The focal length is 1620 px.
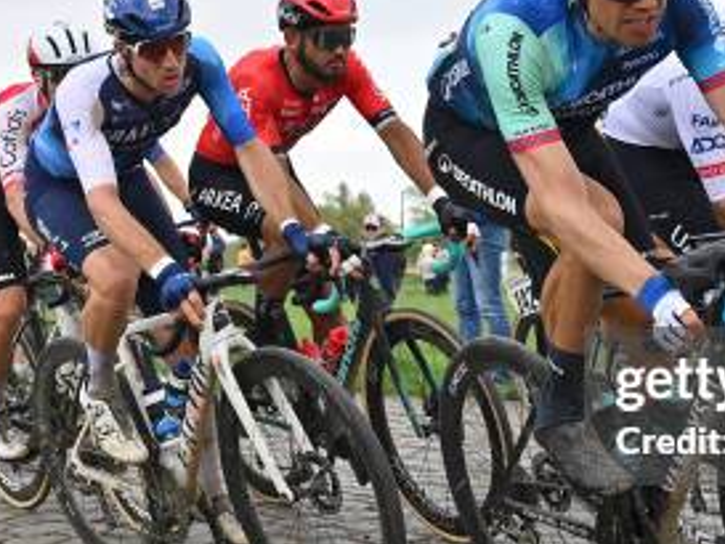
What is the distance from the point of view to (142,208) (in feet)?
24.0

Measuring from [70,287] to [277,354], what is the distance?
230 cm

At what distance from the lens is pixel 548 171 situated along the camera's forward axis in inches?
183

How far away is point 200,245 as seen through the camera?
28.8 feet

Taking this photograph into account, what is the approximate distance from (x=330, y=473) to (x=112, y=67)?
6.76ft

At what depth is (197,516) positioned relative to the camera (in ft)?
21.6

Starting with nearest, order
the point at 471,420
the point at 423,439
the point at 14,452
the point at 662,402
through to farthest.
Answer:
the point at 662,402 < the point at 471,420 < the point at 423,439 < the point at 14,452

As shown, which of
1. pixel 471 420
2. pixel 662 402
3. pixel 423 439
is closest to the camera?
pixel 662 402

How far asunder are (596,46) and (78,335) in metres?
3.36

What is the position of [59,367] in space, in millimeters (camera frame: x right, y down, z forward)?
(-1331, 419, 7222)

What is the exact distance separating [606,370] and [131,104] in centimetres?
255

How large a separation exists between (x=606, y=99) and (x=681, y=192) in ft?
4.58

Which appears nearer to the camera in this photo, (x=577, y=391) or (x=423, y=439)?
(x=577, y=391)

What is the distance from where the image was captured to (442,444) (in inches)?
227

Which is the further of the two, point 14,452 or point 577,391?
point 14,452

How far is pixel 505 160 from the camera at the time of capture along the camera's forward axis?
17.6ft

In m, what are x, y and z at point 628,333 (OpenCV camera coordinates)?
(0.88, 0.20, 5.33)

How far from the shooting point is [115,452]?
6.53 meters

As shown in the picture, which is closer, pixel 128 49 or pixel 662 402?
pixel 662 402

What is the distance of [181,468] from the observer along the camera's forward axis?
20.6 ft

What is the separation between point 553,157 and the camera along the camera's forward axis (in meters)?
4.66

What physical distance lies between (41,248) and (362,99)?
1.90 metres

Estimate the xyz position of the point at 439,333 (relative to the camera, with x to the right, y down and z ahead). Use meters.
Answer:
(0.32, 0.25, 6.68)
